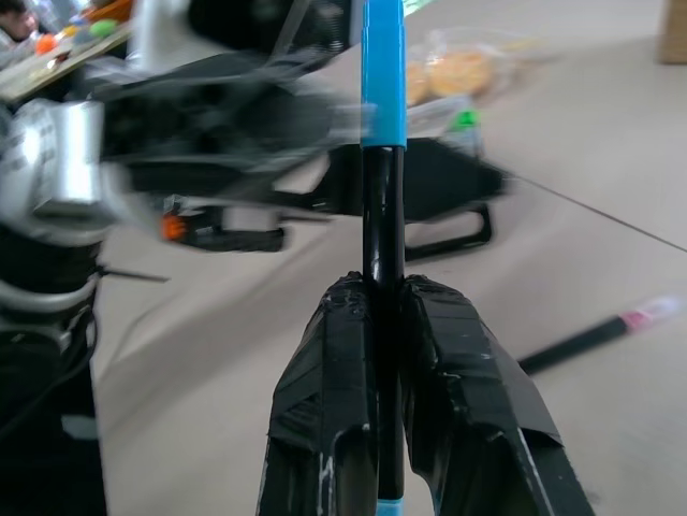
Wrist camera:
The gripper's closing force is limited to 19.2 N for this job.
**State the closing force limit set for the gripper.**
The gripper's closing force limit is 19.2 N.

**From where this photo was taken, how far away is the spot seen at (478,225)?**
About 0.311 m.

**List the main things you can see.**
I can see a gripper holding a black and blue pen-like stick, a dark stick with a pink end, a robot arm, a clear bag with round yellowish items, and part of a brown object at the top right.

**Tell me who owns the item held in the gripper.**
I can't tell from the photo who owns the held item.

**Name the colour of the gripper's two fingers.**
The gripper's two fingers are black.

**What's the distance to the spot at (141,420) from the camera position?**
About 0.305 m.

